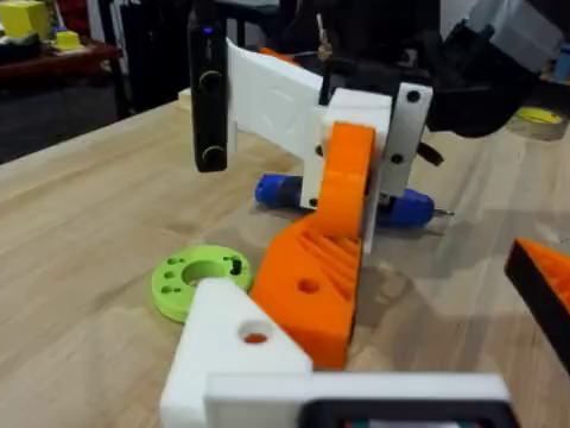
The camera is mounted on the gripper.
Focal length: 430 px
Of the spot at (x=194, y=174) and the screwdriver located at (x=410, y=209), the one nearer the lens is the screwdriver located at (x=410, y=209).
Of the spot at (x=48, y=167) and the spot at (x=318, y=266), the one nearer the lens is the spot at (x=318, y=266).
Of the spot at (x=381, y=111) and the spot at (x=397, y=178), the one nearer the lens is the spot at (x=381, y=111).
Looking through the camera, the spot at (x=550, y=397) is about thirty-one centimetres away.
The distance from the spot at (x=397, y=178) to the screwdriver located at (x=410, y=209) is twenty-one centimetres.
